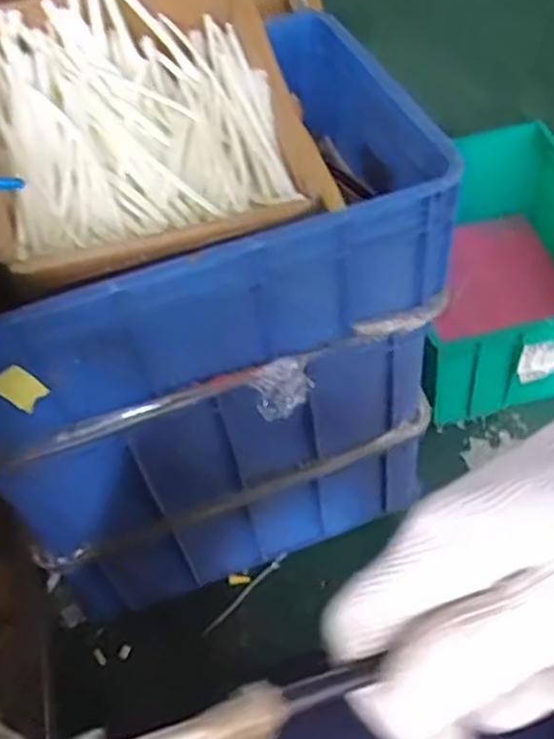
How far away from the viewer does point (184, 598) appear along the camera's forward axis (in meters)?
1.18

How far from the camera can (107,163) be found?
82.6cm

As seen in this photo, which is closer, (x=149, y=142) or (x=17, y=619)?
(x=149, y=142)

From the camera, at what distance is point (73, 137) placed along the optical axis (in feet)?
2.61

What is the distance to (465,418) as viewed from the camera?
4.369ft

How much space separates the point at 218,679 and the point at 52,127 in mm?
841

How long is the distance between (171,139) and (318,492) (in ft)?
1.84

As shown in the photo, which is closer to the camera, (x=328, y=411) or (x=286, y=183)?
(x=286, y=183)

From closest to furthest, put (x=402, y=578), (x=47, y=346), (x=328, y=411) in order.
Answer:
1. (x=402, y=578)
2. (x=47, y=346)
3. (x=328, y=411)

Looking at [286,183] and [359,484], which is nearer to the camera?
[286,183]

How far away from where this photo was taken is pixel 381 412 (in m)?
1.02

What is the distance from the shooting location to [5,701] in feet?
3.53

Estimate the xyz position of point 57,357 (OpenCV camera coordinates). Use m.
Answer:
(-0.217, -0.012, 0.745)

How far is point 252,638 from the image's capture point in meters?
1.17

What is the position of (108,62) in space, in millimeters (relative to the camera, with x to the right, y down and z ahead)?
(-190, -346, 848)

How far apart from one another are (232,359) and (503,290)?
3.314ft

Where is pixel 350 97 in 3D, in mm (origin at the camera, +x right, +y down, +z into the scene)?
(97, -354, 963)

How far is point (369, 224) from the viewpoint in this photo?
0.73m

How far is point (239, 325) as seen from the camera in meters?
0.79

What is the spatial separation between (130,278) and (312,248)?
17.8cm

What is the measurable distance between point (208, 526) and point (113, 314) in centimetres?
44.9

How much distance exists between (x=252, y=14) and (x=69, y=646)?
0.92 meters

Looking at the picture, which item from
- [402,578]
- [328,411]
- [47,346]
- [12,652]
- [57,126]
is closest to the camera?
[402,578]
